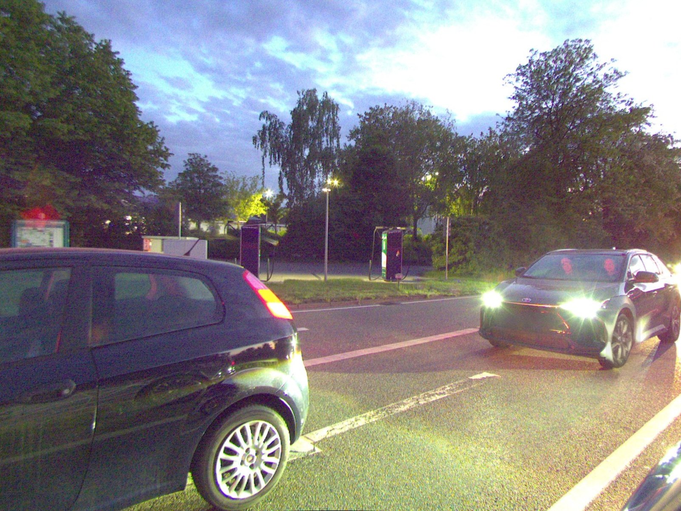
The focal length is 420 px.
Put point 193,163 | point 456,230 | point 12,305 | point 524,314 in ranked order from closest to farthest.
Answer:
1. point 12,305
2. point 524,314
3. point 456,230
4. point 193,163

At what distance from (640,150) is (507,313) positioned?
38386mm

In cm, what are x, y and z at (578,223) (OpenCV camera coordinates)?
(1642, -214, 2932)

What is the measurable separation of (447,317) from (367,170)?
27.7 meters

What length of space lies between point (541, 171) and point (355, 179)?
1486 centimetres

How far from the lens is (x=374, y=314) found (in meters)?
10.0

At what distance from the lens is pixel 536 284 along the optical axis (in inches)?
247

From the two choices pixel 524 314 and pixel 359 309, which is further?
pixel 359 309

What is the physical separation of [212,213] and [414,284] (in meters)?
36.5

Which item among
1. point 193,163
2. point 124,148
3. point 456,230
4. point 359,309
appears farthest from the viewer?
point 193,163

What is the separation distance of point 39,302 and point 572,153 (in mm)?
37145

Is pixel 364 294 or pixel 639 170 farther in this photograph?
pixel 639 170

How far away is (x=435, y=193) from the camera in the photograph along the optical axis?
40484 millimetres

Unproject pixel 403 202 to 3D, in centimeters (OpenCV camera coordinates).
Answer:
(551, -442, 3674)

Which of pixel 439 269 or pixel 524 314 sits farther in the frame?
pixel 439 269

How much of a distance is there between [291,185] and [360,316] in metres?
25.9

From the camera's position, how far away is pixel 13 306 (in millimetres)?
2020

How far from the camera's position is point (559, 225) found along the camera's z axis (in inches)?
1172

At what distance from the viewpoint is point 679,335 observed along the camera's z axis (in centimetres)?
738

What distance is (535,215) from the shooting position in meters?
27.4

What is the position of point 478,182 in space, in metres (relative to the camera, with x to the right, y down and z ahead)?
(17.46, -8.85, 53.75)

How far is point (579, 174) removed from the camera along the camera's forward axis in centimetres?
3347

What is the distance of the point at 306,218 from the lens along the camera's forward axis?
34899 millimetres
